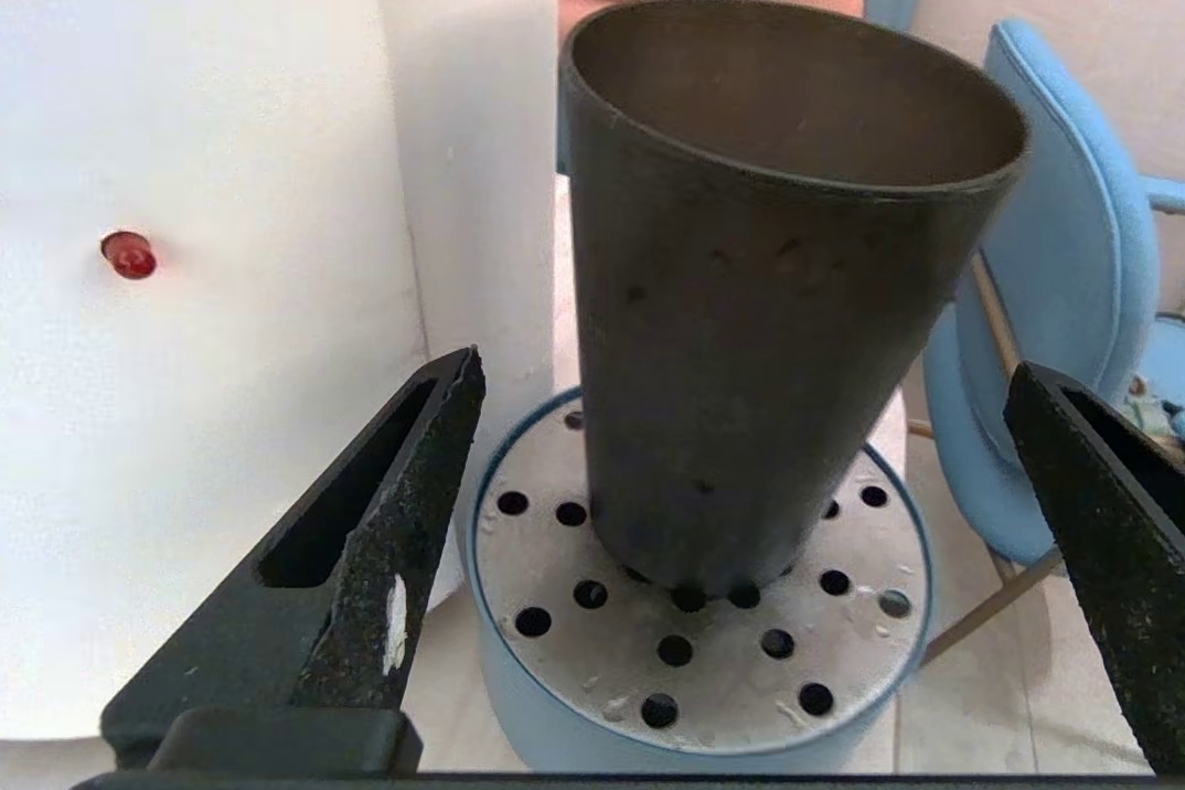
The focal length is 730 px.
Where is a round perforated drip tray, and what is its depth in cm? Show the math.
Position in the image: (740, 672)
Edge pixels: (472, 546), (924, 629)
Span in pixels = sqrt((924 - 472)^2 + (629 - 546)^2) = 460 px
Real span ≈ 10.9 cm
Distance from the camera = focal length * real span / span in pixels = 730 * 10.9 / 460 = 17.3 cm
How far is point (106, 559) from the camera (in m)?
0.135
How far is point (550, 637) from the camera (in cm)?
15.9
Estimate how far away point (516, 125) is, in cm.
16.7
